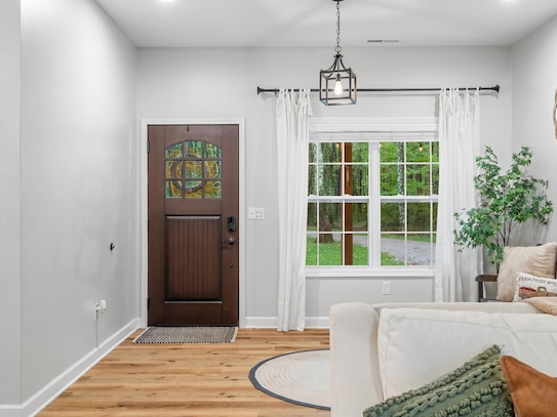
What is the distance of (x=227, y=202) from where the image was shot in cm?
502

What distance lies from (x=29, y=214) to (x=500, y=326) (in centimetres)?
251

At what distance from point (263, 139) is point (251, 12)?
1.26 m

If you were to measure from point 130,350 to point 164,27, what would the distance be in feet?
8.95

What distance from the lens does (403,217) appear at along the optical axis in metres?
5.10

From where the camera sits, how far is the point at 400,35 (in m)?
4.63

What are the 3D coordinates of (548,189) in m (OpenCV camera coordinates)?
(2.24, -0.16, 4.24)

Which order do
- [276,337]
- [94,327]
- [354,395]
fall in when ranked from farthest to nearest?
[276,337] > [94,327] > [354,395]

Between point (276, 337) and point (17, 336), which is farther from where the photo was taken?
point (276, 337)

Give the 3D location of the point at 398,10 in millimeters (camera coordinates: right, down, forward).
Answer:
(946, -1559, 4056)

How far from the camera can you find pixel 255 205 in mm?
5023

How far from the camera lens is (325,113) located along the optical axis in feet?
16.4

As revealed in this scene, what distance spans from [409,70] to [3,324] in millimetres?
3985

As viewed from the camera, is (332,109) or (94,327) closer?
(94,327)

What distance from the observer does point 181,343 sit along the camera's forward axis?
14.6 ft

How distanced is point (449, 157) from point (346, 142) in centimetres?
99

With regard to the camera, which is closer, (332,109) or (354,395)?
(354,395)

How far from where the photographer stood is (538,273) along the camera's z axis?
381cm

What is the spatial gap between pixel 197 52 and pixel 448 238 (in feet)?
9.77

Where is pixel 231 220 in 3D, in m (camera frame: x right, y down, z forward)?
(-0.45, 0.12, 5.00)

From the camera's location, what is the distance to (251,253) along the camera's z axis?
5021mm

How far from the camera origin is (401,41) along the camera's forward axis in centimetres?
480

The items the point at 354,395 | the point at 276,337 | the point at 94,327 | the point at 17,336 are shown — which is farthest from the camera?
the point at 276,337
